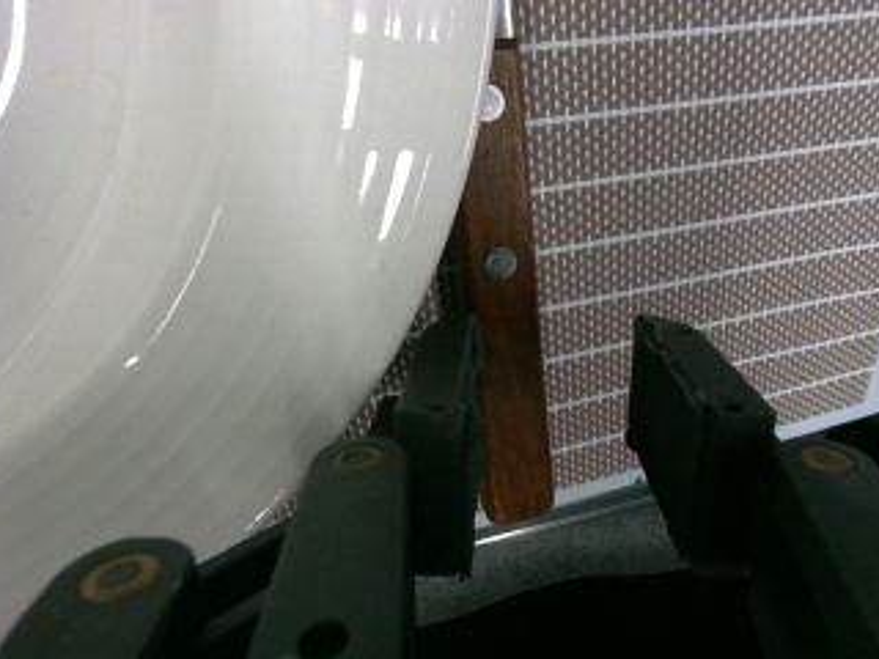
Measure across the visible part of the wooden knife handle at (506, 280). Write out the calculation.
Physical size ≈ 1.0 cm
Edge pixels: (473, 283), (536, 279)
Size in the image = √((536 - 473)² + (283 - 279)²) = 63 px
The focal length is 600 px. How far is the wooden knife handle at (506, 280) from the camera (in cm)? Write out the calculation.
Distance from the camera = focal length × physical size / size in the image = 600 × 1.0 / 63 = 9.5 cm
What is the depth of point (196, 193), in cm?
7.5
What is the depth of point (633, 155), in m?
0.117
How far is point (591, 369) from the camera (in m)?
0.137
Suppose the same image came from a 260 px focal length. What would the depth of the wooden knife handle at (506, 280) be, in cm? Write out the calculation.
Distance from the camera = focal length × physical size / size in the image = 260 × 1.0 / 63 = 4.1 cm
